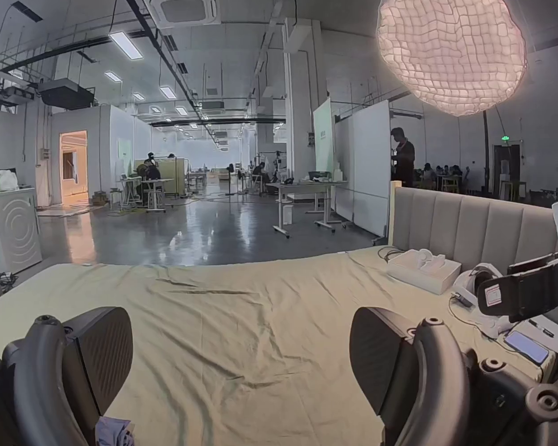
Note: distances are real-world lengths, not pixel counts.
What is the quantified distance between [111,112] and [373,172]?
6.881 meters

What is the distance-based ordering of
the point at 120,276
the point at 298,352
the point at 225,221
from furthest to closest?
1. the point at 225,221
2. the point at 120,276
3. the point at 298,352

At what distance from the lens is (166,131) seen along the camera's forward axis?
22.421 ft

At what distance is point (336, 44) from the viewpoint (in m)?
6.173

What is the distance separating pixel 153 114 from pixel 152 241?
218.14 inches

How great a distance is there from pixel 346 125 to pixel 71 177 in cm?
761.1

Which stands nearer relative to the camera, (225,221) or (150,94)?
(225,221)

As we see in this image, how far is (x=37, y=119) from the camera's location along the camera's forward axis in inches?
174.54

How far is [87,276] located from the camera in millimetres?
944

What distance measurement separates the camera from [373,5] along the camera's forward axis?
14.288 feet

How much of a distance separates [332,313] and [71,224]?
17.132 feet

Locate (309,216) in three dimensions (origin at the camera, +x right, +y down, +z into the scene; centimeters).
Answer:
(60.8, -13.0, 498.7)

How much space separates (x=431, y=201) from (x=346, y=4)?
6246mm

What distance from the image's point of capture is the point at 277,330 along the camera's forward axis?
2.353ft

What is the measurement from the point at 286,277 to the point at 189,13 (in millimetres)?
3728

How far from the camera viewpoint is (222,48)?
248.23 inches

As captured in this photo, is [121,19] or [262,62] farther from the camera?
[262,62]

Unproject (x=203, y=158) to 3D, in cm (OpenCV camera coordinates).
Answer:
(-226.6, -192.9, 720.1)

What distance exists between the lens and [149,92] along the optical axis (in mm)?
6568

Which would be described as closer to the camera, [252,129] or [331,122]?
[331,122]

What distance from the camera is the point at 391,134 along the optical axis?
2794 mm

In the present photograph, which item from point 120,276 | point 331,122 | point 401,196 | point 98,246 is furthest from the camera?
point 331,122

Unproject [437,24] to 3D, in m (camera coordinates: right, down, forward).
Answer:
(0.818, -0.911, 0.813)
